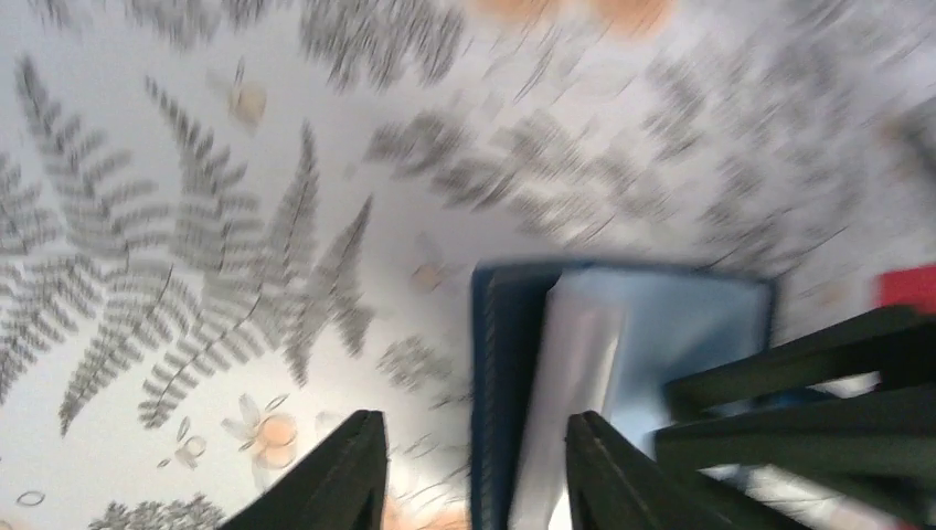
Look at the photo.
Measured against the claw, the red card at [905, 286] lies right.
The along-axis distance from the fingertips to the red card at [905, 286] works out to 10.3 centimeters.
